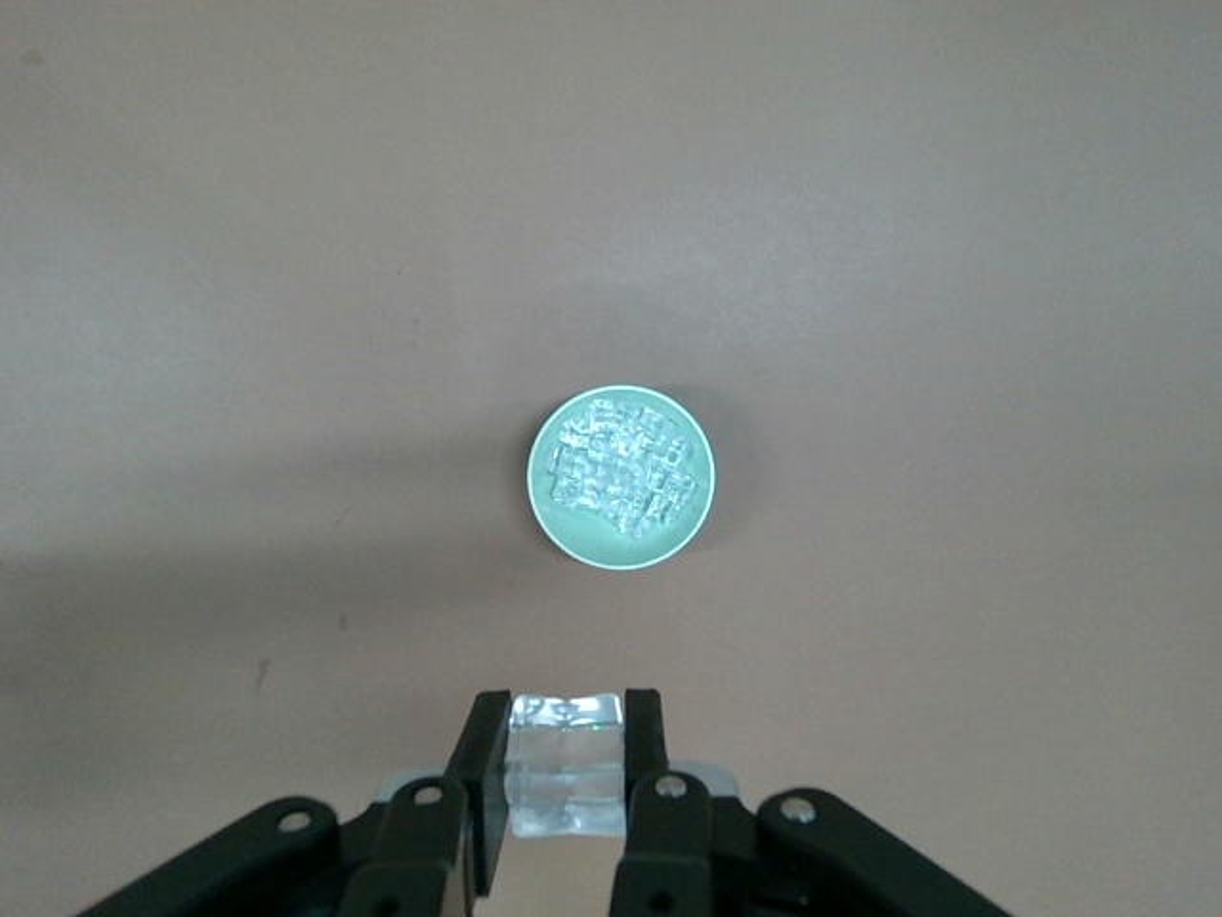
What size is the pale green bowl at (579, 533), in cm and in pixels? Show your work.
Actual size ~ 13.6 cm
Opposite edges: (556, 543), (687, 412)
Size in the image = sqrt((687 - 556)**2 + (543 - 412)**2) = 185 px
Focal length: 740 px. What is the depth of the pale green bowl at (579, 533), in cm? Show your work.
Depth = focal length * actual size / size in the image = 740 * 13.6 / 185 = 54.4 cm
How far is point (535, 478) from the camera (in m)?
0.541
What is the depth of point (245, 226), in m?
0.556
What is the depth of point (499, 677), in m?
0.612
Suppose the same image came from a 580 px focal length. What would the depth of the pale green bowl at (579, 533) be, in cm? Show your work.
Depth = focal length * actual size / size in the image = 580 * 13.6 / 185 = 42.6 cm
